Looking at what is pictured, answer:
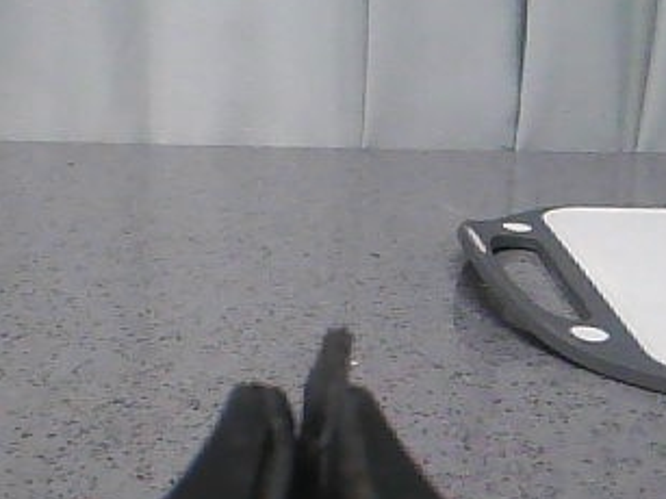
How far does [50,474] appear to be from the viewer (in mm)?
337

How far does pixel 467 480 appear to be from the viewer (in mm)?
341

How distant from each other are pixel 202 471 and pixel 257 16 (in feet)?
2.258

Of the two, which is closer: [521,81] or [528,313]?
[528,313]

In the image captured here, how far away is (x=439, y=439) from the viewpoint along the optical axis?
366 millimetres

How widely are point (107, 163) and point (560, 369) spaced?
0.404 m

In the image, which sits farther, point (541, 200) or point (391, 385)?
point (541, 200)

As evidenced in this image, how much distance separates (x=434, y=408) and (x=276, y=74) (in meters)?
0.438

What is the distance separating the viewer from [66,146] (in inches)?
30.48

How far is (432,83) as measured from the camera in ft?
2.566

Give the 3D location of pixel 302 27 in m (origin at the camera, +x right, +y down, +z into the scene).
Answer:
(-0.022, -0.161, 0.764)

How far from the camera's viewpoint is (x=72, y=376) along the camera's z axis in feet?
1.331

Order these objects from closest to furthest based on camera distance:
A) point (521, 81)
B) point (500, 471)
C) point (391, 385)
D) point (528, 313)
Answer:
point (500, 471) < point (391, 385) < point (528, 313) < point (521, 81)

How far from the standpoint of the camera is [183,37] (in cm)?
76.5

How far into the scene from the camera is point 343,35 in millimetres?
767

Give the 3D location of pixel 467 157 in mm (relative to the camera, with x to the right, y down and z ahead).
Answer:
(98, -67, 771)

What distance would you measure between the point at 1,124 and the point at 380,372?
18.52 inches

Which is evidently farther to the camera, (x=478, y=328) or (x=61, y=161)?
(x=61, y=161)

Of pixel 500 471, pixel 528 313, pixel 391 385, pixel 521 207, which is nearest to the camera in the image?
pixel 500 471

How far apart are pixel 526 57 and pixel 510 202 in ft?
0.536

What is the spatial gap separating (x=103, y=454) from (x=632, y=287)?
10.58 inches

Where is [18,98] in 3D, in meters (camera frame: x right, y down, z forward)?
(-0.231, -0.111, 0.775)

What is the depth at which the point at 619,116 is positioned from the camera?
798 mm
